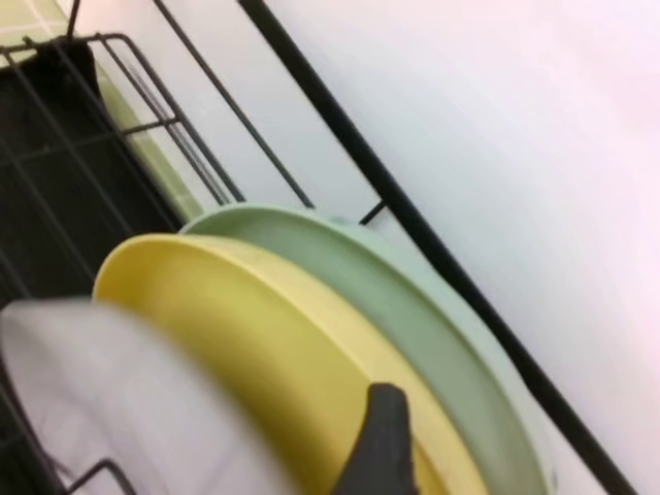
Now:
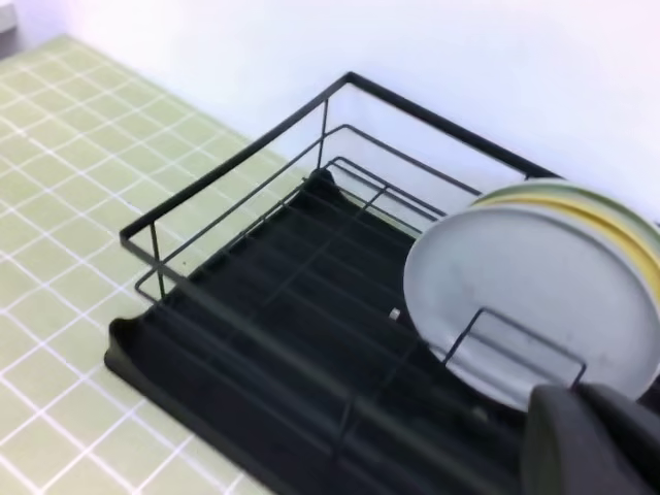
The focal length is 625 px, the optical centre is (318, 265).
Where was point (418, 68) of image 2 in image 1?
out of view
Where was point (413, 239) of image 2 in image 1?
[167, 220]
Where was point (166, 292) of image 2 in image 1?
out of view
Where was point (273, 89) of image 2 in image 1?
out of view
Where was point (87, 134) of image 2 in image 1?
out of view
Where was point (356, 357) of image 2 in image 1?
out of view
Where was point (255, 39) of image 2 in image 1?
out of view
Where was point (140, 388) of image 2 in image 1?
out of view
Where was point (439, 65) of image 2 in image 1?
out of view
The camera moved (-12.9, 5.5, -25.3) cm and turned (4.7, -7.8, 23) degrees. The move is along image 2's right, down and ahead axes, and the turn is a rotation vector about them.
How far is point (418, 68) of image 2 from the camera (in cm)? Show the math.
Same point in image 1: out of view, so can't triangulate
Depth: about 53.3 cm
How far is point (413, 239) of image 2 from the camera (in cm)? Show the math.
Same point in image 1: (167, 220)
Lens distortion: small
Corrected for the turn = (167, 220) rotated by (-4.7, 7.8, -23) degrees = (257, 315)
Parallax in x = 257 - 413 = -156 px
Pixels from centre = 257 - 318 = -61 px
Depth = (focal length * move right - pixels from centre * move ahead) / parallax = (625 * (-12.9) - (-61) * (-25.3)) / (-156) = (-8062.5 - 1543.3) / (-156) = -9605.8 / (-156) = 61.6 cm
